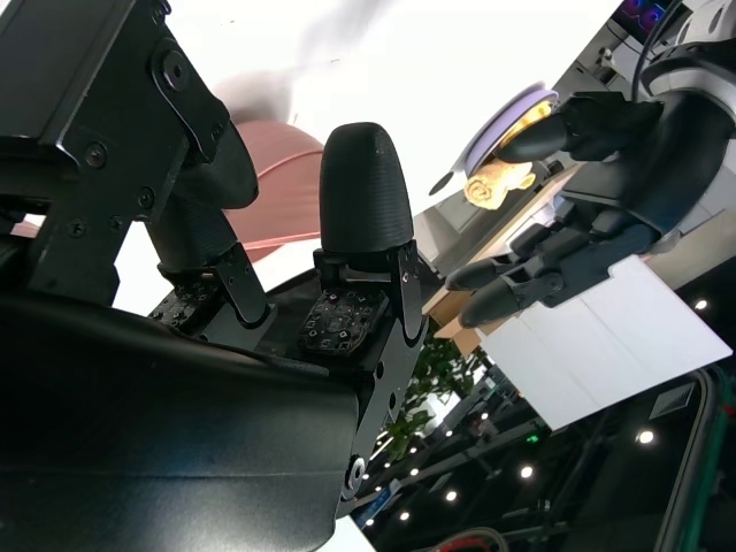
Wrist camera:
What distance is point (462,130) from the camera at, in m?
Somewhere near 0.661m.
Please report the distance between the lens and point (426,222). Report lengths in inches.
Its depth is about 81.8in.
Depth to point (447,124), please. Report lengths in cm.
The depth is 59.8cm.
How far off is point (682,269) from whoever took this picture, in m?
3.080m.
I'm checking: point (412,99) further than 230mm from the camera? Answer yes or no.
Yes.
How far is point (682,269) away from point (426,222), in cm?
My estimate is 214.4cm.
